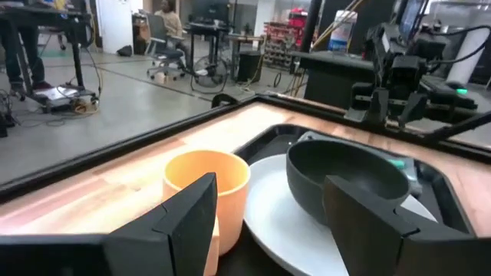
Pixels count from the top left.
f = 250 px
What two moves in the plane normal to the approach direction would put the TCP in line with the cup located at 233,201, in cm?
Left: 2 centimeters, then down: 7 centimeters.
Project the fingertip-to-cup located at 233,201 vector onto the approach axis: how long is it, in cm?
10 centimeters.
